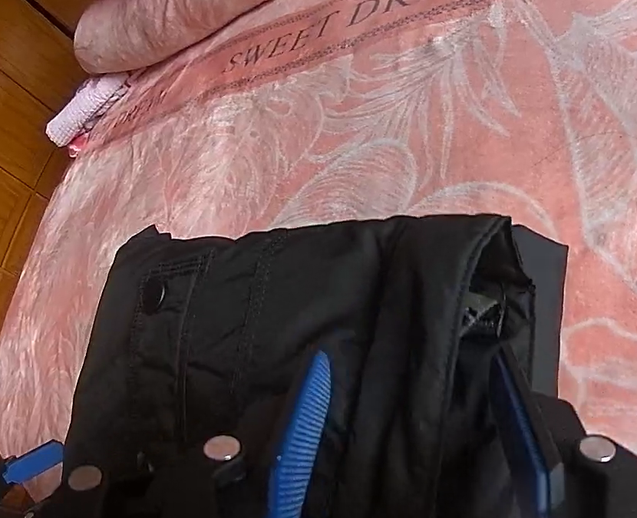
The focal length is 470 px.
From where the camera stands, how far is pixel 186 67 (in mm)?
718

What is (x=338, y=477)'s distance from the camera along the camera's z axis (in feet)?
0.40

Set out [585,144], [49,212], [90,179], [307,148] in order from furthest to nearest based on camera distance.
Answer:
1. [49,212]
2. [90,179]
3. [307,148]
4. [585,144]

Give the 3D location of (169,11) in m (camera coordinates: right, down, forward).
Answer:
(-0.269, -0.405, 0.687)

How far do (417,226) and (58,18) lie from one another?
260.6 centimetres

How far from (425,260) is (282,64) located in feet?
1.34

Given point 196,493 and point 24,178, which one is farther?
point 24,178

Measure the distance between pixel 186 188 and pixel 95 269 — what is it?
0.20 m

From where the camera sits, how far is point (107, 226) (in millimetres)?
604

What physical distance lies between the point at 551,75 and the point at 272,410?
0.26m

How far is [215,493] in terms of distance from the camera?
0.07m

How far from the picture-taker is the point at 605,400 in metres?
0.16

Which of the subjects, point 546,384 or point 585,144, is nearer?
point 546,384

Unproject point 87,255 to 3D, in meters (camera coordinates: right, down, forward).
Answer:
(-0.330, -0.002, 0.610)

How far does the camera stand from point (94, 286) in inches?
21.46

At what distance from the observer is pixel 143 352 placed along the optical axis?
214mm

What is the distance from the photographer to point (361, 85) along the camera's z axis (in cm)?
36.4

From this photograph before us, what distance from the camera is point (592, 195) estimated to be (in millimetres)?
198

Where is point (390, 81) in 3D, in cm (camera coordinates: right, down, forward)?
(5.2, -13.6, 34.1)

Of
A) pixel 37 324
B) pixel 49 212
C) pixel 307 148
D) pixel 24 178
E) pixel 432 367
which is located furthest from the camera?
pixel 24 178

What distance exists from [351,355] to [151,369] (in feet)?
0.36

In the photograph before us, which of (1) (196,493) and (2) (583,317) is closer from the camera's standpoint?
(1) (196,493)

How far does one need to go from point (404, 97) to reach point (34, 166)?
2.15m
